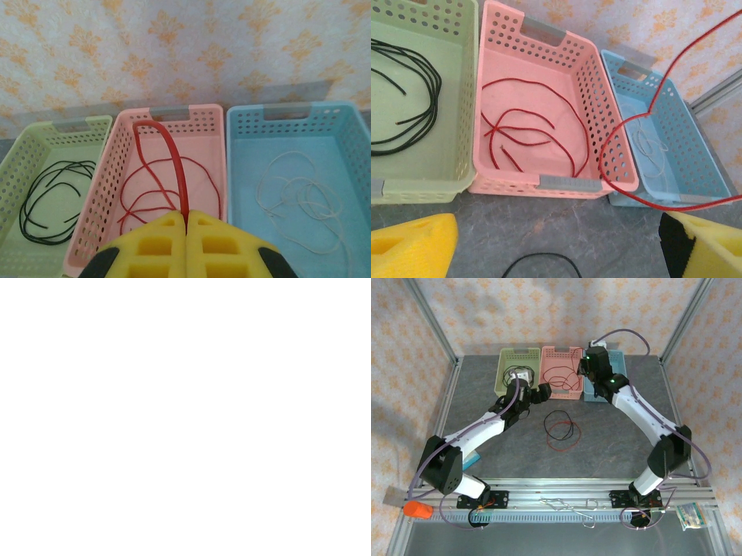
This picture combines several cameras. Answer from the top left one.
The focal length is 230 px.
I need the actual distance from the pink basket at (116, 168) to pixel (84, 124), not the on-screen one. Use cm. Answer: 12.7 centimeters.
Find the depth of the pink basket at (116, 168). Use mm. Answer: 428 millimeters.
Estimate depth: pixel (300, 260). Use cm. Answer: 31.8 centimeters.
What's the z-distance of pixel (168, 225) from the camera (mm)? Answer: 79 millimeters.
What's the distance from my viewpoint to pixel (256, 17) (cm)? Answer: 33.7 centimeters.
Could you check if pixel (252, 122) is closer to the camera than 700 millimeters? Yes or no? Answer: Yes.
